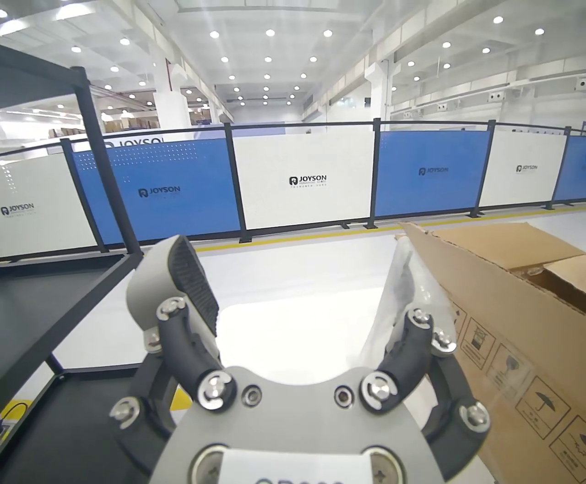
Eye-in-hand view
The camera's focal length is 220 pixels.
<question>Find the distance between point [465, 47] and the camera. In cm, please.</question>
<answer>Close to 440.4 cm.</answer>
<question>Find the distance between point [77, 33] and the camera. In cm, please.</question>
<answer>Close to 333.0 cm.</answer>
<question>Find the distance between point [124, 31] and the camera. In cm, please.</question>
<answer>Close to 353.1 cm.</answer>
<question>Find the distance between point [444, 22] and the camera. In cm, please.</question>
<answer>Close to 368.3 cm.</answer>
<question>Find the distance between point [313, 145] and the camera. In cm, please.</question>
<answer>Close to 216.6 cm.</answer>
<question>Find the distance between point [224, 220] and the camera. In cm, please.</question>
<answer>Close to 230.5 cm.</answer>
